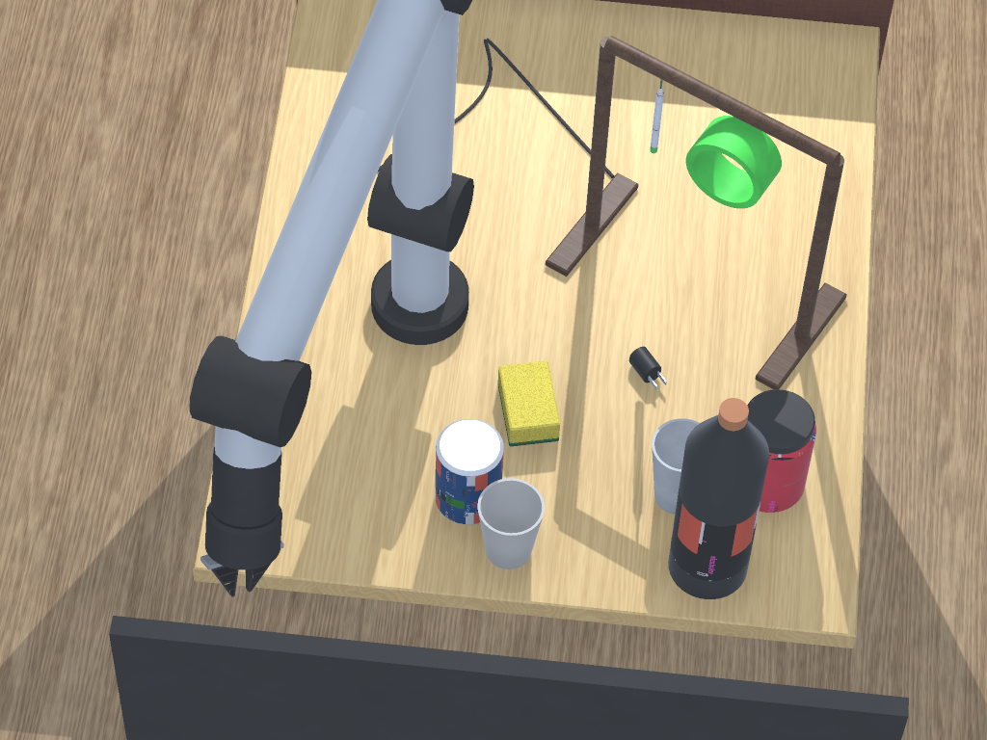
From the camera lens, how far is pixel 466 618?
411.2 centimetres

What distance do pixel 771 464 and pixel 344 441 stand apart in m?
0.488

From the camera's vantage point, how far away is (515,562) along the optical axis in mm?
3253

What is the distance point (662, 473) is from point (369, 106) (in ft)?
1.883

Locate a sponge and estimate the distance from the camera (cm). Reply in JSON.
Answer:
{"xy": [528, 404], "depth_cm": 334.8}

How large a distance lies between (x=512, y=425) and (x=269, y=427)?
50.7 centimetres

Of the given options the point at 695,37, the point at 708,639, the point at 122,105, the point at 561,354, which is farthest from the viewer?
the point at 122,105

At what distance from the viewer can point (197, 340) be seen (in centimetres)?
436.2

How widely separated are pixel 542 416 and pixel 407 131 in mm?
384

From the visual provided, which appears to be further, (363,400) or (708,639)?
(708,639)

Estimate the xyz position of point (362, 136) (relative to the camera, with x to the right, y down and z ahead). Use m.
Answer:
(-0.129, -0.231, 2.932)

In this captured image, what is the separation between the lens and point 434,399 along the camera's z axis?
339.2 centimetres

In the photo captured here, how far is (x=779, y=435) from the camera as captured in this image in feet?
10.551

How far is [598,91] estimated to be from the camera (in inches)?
130.61

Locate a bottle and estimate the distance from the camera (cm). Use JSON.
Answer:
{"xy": [718, 503], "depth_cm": 308.9}

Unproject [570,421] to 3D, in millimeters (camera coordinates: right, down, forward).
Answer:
(87, 59, 3380)

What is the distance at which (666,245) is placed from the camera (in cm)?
352.4

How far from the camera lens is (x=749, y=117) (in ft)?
10.486

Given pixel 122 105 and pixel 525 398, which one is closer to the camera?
pixel 525 398
